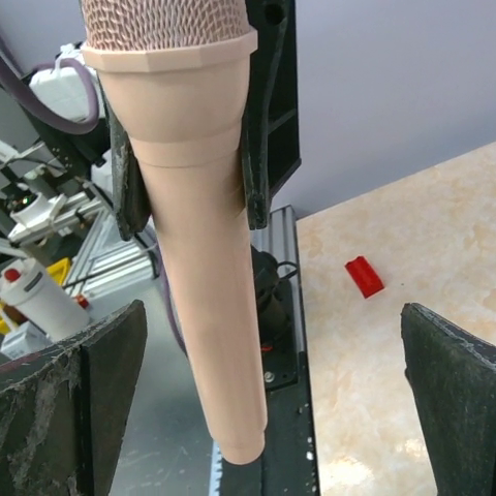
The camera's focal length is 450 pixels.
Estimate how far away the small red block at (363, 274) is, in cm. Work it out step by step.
Real size ≈ 5.7 cm
Endpoints: (354, 260), (375, 292)
Apparent size = √((375 − 354)² + (292 − 260)²) = 38 px
Depth = focal length × real size / apparent size = 450 × 5.7 / 38 = 67.5 cm
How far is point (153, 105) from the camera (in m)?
0.121
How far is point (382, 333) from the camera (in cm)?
56.9
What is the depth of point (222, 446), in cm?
22.8
